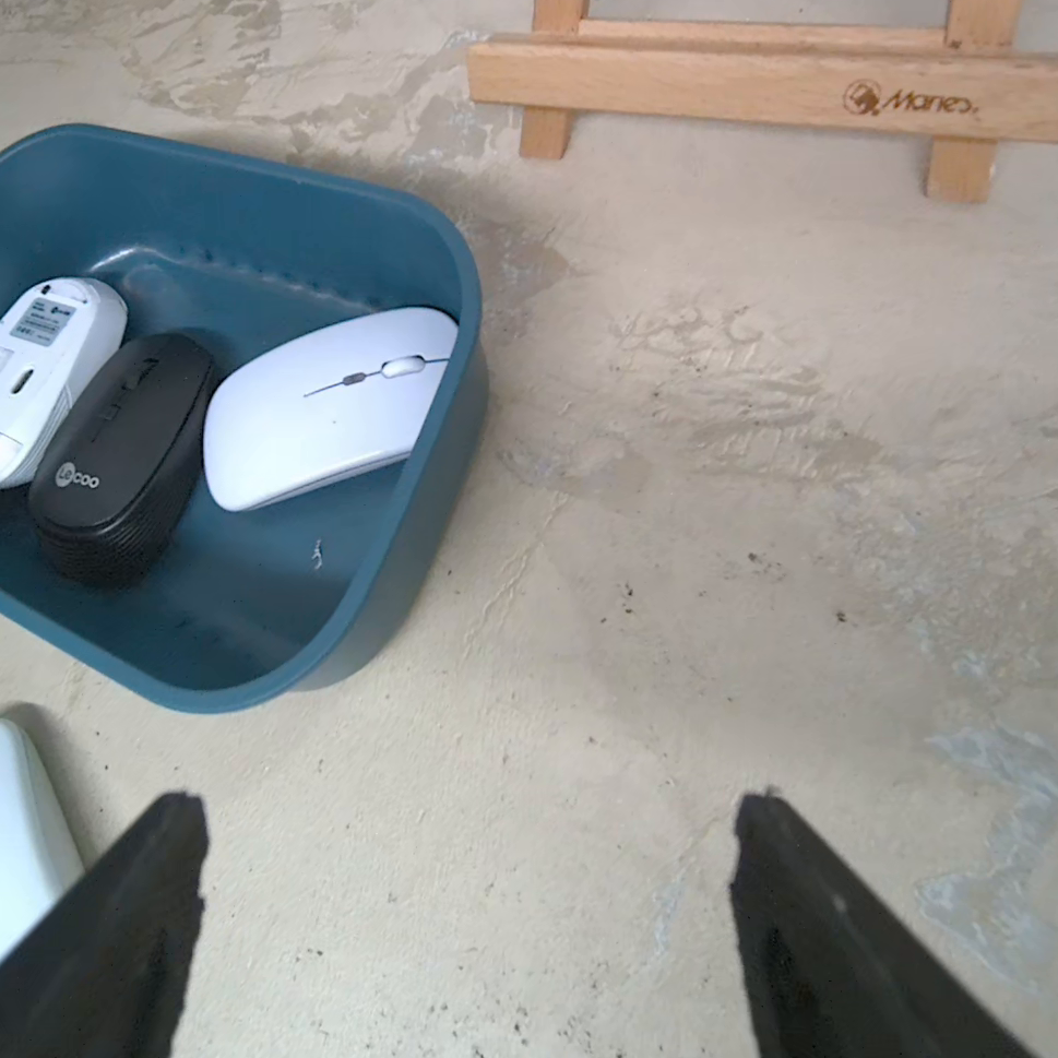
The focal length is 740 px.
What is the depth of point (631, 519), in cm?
25.5
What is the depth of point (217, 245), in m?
0.331
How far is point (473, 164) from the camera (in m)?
0.333
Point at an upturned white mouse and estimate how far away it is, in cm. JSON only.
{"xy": [27, 383], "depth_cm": 30.5}
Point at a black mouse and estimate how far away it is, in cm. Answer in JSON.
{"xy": [120, 455], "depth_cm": 28.3}
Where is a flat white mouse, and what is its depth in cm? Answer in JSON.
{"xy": [327, 409], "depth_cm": 27.0}
